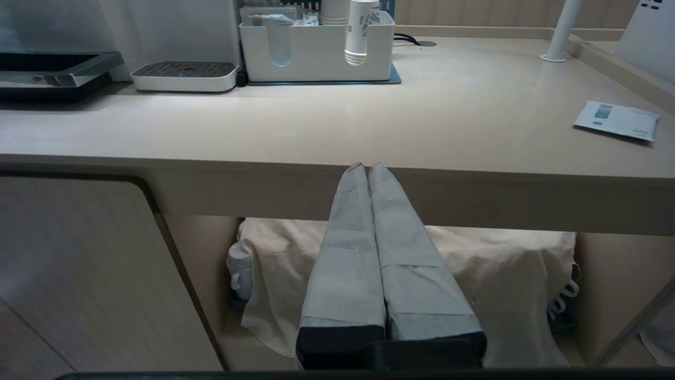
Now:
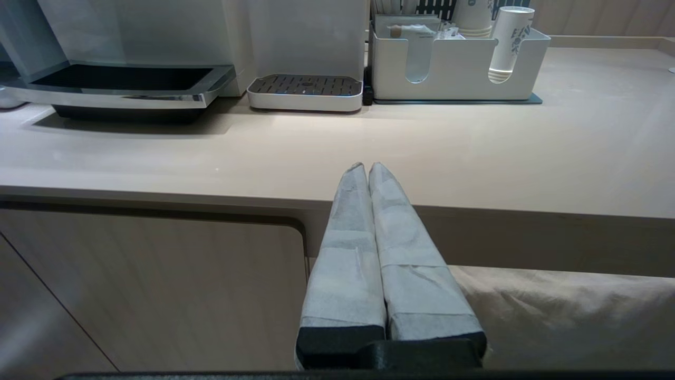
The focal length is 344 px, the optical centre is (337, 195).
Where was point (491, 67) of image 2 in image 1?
[348, 51]
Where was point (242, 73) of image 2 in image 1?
[133, 60]
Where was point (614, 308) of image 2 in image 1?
[475, 269]
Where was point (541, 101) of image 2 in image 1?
[400, 81]
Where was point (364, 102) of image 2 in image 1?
[237, 84]
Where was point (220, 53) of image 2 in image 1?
[106, 42]
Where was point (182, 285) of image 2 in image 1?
[62, 241]
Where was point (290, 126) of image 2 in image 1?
[161, 104]
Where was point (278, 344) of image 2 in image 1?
[163, 299]
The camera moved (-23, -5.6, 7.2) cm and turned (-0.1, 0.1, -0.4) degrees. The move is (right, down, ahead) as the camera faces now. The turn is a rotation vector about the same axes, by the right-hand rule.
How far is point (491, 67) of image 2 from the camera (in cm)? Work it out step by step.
Match in image 1: (348, 51)
Lens distortion: small
With the camera's turn undone = (348, 51) rotated by (0.1, -0.1, 0.4) degrees = (348, 50)
Parallax in x = 348 - 491 = -143 px
Pixels from centre = 348 - 337 = 11 px
Depth = (focal length * move right - pixels from centre * move ahead) / parallax = (344 * (-23) - 11 * 7.2) / (-143) = (-7912 - 79.2) / (-143) = -7991.2 / (-143) = 55.9 cm
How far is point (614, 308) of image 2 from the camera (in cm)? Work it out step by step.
Match in image 1: (475, 269)
Lens distortion: small
With the camera's turn undone = (475, 269) rotated by (0.1, -0.1, 0.4) degrees = (474, 269)
Parallax in x = 474 - 614 = -140 px
Pixels from centre = 474 - 337 = 137 px
Depth = (focal length * move right - pixels from centre * move ahead) / parallax = (344 * (-23) - 137 * 7.2) / (-140) = (-7912 - 986.4) / (-140) = -8898.4 / (-140) = 63.6 cm
